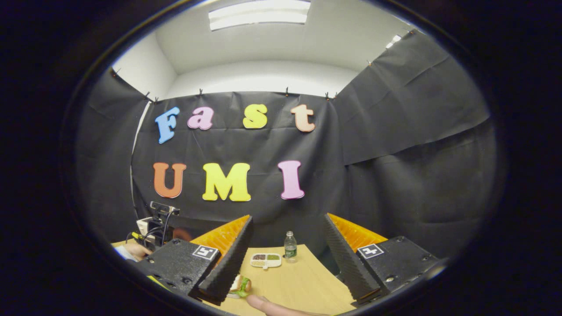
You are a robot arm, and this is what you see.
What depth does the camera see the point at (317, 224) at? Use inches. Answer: Approx. 37.5in
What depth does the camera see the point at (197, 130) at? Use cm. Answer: Approx. 101.4cm
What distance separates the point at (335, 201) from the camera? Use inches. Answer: Approx. 39.6in
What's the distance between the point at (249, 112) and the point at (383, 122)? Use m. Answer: Approx. 1.053m
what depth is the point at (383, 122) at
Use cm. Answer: Approx. 67.9cm
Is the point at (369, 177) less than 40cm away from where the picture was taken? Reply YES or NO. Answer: NO
